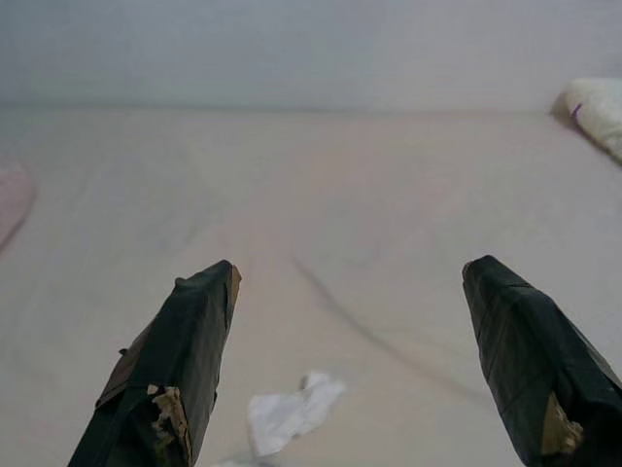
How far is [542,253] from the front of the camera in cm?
53.7

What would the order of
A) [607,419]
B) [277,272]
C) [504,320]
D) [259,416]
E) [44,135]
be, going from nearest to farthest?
[607,419] < [504,320] < [259,416] < [277,272] < [44,135]

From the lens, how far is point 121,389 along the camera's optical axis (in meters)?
0.06

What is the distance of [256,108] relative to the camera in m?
0.86

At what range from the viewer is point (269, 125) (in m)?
0.80

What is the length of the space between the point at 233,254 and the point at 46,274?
23.4 cm

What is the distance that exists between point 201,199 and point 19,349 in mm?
294

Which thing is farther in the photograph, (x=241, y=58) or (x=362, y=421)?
(x=241, y=58)

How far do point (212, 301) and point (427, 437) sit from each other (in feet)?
1.12

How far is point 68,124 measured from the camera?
0.81 metres

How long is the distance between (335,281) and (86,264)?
32.1 cm

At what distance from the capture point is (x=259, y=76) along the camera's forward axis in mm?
827

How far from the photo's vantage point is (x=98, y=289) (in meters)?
0.47

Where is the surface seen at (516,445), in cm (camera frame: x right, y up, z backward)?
(4.0, -4.3, -7.6)

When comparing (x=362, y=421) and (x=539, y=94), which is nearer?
(x=362, y=421)

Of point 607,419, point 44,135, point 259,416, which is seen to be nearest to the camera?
point 607,419

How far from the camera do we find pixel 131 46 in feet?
2.64

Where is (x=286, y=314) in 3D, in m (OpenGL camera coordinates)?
(-0.028, -0.100, -0.448)

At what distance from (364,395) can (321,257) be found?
0.625 ft

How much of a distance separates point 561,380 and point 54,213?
2.162 feet

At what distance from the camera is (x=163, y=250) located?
0.52 metres

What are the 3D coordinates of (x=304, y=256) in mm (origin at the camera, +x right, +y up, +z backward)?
(-8, -38, -519)
